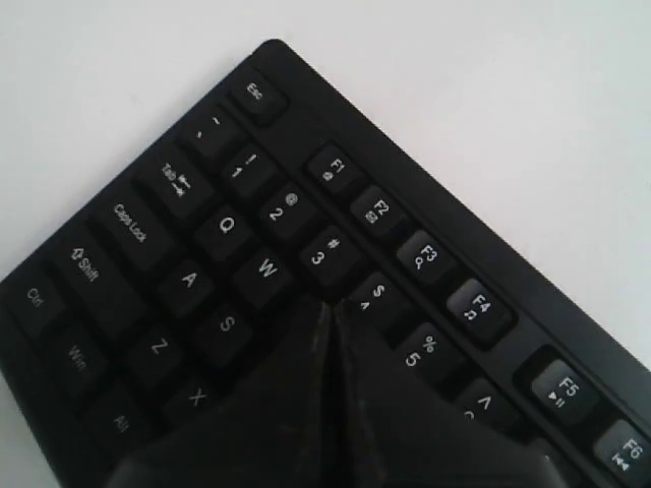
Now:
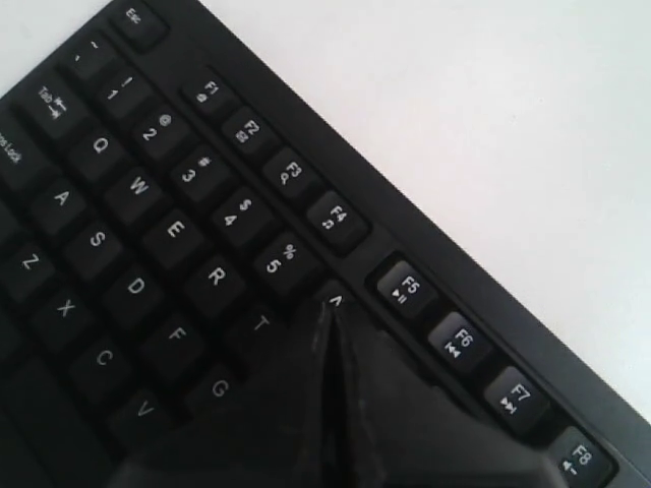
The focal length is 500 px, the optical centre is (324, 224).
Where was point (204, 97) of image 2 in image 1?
[331, 175]
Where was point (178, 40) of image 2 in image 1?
[299, 114]
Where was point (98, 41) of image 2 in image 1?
[219, 116]
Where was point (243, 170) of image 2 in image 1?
[374, 253]
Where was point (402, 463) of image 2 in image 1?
on the gripper
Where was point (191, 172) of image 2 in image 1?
[320, 254]
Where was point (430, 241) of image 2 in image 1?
[584, 335]
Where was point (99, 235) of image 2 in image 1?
[228, 319]
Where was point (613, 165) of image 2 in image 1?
out of view
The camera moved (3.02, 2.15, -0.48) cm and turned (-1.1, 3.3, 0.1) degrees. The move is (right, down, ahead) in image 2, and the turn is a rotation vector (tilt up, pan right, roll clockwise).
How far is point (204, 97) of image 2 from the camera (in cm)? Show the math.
Same point in image 1: (331, 175)
Lens distortion: small
Corrected for the turn = (331, 175) rotated by (1.1, -3.3, -0.1) degrees = (302, 165)
Parallax in x = 302 - 204 = 98 px
Pixels from centre = 302 - 324 = -22 px
Depth = (focal length · move right - pixels from centre · move ahead) / parallax = (500 · 3.02 - (-22) · (-0.48)) / 98 = (1510 - 10.56) / 98 = 1499.44 / 98 = 15.3 cm
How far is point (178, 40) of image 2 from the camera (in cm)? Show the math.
Same point in image 1: (299, 114)
Lens distortion: small
Corrected for the turn = (299, 114) rotated by (1.1, -3.3, -0.1) degrees = (270, 103)
Parallax in x = 270 - 178 = 92 px
Pixels from centre = 270 - 324 = -54 px
Depth = (focal length · move right - pixels from centre · move ahead) / parallax = (500 · 3.02 - (-54) · (-0.48)) / 92 = (1510 - 25.92) / 92 = 1484.08 / 92 = 16.1 cm
